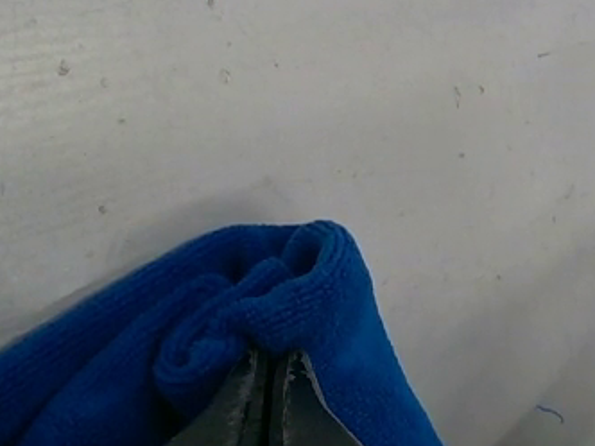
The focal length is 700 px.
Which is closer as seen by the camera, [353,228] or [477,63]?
[353,228]

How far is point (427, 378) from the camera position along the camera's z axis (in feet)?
0.744

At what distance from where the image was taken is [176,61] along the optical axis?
16.9cm

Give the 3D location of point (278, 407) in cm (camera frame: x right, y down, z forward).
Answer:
(-0.3, 2.9, 10.9)

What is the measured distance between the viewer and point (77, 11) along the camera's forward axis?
0.153 metres

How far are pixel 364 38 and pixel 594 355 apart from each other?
182mm

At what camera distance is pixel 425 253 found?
0.748 feet

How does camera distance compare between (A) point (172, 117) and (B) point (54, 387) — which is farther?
(A) point (172, 117)

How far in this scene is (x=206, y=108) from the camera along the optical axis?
17.4 centimetres

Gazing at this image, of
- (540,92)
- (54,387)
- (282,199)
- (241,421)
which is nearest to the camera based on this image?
(241,421)

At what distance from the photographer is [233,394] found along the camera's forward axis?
114 mm

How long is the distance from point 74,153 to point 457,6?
0.151m

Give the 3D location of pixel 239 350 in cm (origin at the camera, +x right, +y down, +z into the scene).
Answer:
(-1.2, 2.5, 13.9)

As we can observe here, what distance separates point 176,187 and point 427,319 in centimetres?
10.2

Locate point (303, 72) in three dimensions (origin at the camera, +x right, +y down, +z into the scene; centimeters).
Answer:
(0.2, -4.2, 19.6)

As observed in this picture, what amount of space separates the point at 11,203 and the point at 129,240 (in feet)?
0.089

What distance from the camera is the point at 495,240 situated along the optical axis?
0.834ft

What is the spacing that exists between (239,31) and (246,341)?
8.4 cm

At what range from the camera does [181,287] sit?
0.158 metres

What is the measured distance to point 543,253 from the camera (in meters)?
0.276

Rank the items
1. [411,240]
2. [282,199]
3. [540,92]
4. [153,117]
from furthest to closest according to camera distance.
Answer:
[540,92] → [411,240] → [282,199] → [153,117]

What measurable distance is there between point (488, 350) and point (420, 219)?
60 mm
